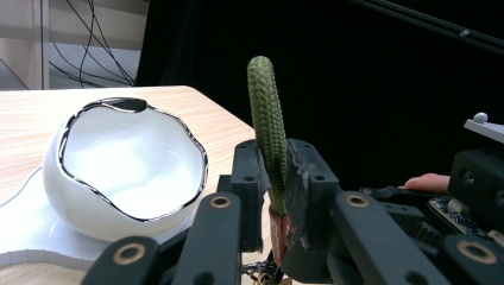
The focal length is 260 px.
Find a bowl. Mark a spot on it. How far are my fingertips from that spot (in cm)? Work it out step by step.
Where the fingertips would meet: pixel (273, 159), depth ≈ 11.4 cm
Bowl: pixel (125, 165), depth ≈ 27.5 cm
Ahead = object depth - fingertip depth = 27.5 - 11.4 = 16.1 cm
Right of the fingertips ≈ -14.5 cm
Down from the fingertips ≈ 1.7 cm
Straight-line distance = √(ahead² + right² + down²) = √(16.1² + (-14.5)² + 1.7²) = 21.7 cm
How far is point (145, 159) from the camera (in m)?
0.286
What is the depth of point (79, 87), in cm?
160.1
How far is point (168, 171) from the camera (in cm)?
28.9
